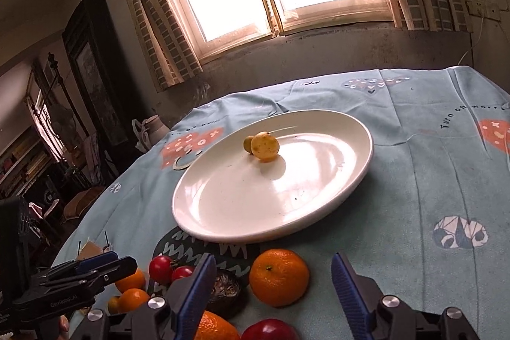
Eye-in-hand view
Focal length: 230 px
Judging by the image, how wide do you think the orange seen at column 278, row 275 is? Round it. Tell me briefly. About 4 centimeters, judging by the image.
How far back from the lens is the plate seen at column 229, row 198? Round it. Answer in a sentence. The depth is 28 centimeters.
